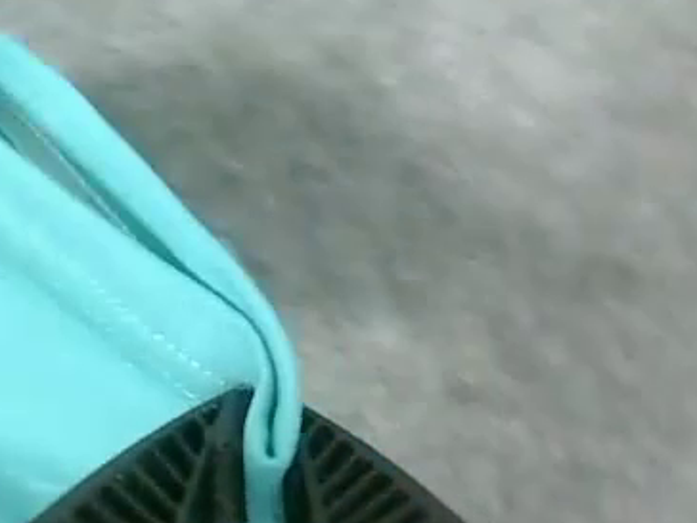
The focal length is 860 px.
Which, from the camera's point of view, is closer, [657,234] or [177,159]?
[177,159]

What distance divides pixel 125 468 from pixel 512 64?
207 mm

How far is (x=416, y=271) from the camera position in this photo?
0.278 metres

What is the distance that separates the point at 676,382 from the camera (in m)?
0.303

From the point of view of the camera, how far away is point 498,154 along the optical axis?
28.0cm

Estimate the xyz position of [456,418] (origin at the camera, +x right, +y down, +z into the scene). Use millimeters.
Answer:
(36, 52, 285)

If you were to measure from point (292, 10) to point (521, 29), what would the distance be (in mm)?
74

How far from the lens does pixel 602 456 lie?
0.299 metres

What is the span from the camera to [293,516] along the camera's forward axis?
0.122 m

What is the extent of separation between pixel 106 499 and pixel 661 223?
0.780ft

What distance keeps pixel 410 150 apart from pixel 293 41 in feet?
0.162

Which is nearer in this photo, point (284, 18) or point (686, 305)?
point (284, 18)

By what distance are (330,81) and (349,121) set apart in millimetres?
13

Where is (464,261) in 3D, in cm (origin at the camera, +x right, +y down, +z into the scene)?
(3.8, 0.0, 28.1)

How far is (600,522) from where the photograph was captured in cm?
30.2

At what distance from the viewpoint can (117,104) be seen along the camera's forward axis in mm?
252

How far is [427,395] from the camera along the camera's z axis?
0.283m

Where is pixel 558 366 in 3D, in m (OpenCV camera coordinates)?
(0.070, 0.035, 0.291)

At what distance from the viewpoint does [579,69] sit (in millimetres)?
284

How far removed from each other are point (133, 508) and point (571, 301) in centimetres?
21.3

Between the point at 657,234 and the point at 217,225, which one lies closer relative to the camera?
the point at 217,225
